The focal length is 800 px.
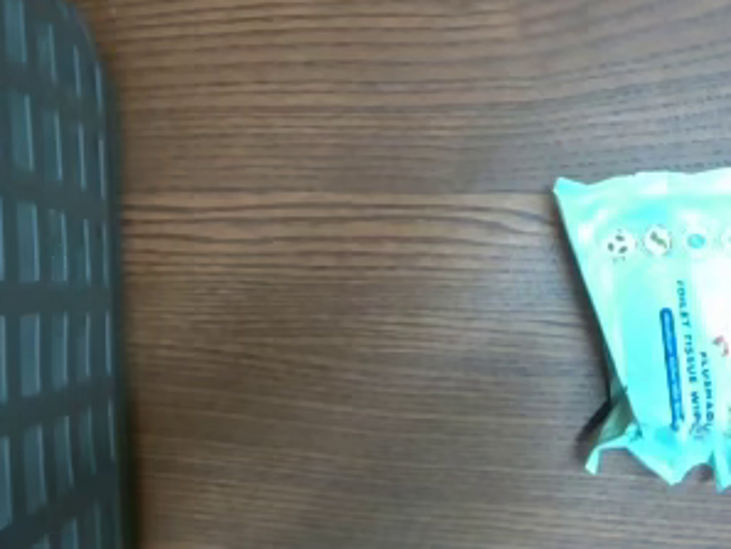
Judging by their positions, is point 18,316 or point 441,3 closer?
point 18,316

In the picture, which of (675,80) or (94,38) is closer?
(675,80)

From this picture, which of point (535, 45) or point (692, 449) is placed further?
point (535, 45)

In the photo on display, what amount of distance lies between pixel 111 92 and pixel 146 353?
12.5 centimetres

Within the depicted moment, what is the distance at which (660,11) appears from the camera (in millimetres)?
346

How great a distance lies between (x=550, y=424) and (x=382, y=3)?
0.202 meters

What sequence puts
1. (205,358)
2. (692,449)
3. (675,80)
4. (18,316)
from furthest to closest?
(205,358) > (675,80) > (692,449) > (18,316)

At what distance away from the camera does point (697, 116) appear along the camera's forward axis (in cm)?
34.3

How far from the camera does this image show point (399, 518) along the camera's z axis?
35.7cm

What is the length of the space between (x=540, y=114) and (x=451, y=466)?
16.0cm

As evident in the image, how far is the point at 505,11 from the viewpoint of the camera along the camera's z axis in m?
0.355

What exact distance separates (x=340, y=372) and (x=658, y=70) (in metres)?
0.192

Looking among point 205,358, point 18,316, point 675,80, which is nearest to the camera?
point 18,316

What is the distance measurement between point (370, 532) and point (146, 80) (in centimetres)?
23.5

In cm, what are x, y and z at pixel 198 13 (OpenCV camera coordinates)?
(-7.9, -12.3, 37.6)

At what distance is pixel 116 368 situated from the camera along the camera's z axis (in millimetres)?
357

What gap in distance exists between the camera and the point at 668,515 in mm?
341

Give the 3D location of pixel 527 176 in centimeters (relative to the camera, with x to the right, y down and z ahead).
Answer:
(7.1, -4.3, 35.2)

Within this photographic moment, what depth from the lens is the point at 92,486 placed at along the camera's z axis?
316mm

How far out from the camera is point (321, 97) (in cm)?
36.6

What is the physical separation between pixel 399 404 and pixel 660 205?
14.0 cm

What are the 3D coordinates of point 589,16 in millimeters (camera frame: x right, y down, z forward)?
(98, -113, 350)

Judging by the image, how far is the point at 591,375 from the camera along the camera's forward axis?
34.7 cm
